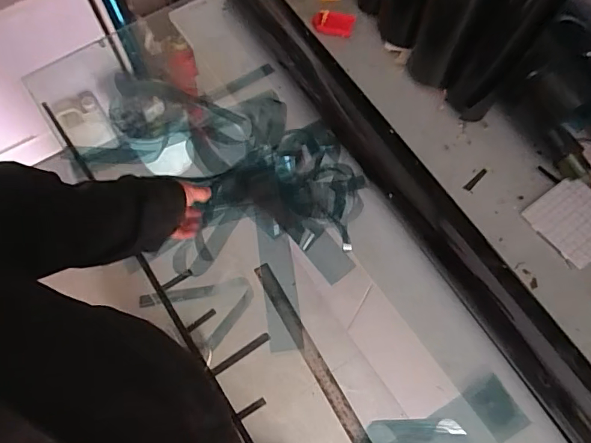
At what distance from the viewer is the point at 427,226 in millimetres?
884

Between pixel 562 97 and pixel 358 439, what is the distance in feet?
2.545

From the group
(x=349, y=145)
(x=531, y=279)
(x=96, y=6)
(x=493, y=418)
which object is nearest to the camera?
(x=493, y=418)

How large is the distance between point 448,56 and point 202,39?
0.596 m

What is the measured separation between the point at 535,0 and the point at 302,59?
1.486 feet

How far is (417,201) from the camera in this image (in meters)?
0.899

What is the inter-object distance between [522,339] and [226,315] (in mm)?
1029

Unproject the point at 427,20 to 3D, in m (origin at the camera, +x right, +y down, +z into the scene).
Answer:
(0.279, -0.421, 0.995)

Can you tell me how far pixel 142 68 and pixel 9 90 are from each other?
0.429 metres

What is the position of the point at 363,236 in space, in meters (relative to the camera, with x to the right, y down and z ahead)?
(0.138, 0.033, 0.915)

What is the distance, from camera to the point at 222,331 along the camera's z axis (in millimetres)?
1537

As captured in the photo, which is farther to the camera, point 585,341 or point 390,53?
point 390,53

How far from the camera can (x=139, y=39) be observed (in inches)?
60.06

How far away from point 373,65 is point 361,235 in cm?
41.3

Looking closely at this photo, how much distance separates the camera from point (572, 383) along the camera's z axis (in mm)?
709

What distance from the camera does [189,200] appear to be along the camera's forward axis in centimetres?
74.5

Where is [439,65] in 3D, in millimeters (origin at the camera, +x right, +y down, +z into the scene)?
(306, -328, 988)

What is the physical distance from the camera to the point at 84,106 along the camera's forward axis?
167.8 centimetres

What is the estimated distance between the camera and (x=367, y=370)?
145.4cm

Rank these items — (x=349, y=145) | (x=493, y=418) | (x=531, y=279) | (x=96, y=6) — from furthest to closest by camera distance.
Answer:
(x=96, y=6)
(x=349, y=145)
(x=531, y=279)
(x=493, y=418)

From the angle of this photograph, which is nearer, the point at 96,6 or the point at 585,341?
the point at 585,341

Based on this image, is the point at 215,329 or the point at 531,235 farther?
the point at 215,329

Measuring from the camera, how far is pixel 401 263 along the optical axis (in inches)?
35.05
